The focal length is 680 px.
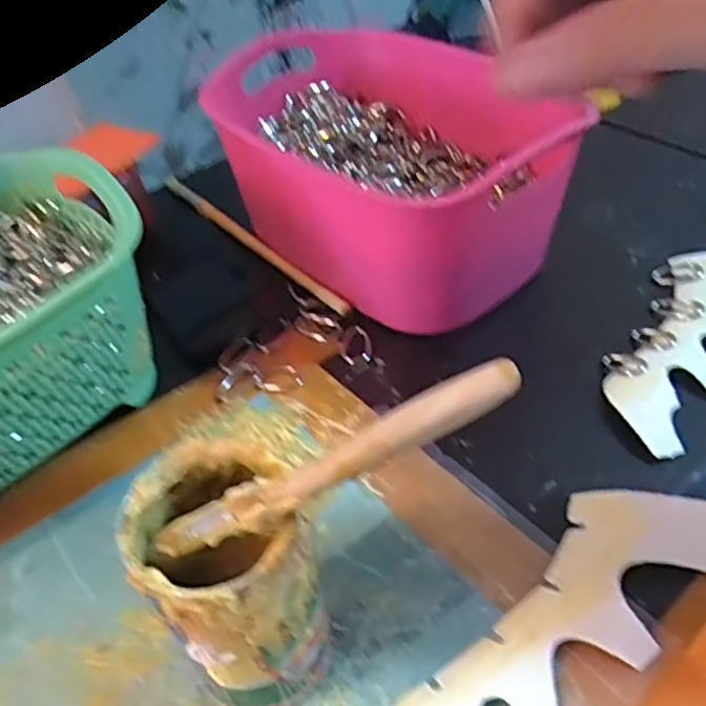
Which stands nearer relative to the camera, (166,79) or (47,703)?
(47,703)

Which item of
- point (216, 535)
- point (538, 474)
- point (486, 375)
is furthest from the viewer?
point (538, 474)

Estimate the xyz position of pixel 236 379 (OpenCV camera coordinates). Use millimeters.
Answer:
(-79, 18, 460)

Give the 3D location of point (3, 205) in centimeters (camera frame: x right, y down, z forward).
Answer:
(-24.5, -10.3, 47.3)

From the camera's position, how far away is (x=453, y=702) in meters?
0.295

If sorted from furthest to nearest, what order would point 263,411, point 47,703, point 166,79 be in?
point 166,79
point 263,411
point 47,703

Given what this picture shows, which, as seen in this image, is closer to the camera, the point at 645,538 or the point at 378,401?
the point at 645,538

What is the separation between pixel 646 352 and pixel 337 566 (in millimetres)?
248

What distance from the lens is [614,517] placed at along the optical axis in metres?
0.355

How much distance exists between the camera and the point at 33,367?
361mm

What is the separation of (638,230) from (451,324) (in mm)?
208

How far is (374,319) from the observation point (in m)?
0.486

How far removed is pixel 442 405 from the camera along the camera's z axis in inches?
7.66

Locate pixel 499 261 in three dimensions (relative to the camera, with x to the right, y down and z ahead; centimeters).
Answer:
(9.9, -6.2, 45.6)

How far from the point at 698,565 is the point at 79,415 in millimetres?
352

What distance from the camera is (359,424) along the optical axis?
0.429m

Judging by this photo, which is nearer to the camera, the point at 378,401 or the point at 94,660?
the point at 94,660

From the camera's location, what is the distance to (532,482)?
15.19 inches

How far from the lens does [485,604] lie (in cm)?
33.4

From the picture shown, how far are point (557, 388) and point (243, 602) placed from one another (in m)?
0.283

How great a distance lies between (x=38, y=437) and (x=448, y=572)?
24.4 cm

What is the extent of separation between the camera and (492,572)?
0.344 metres

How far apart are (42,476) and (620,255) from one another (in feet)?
1.494
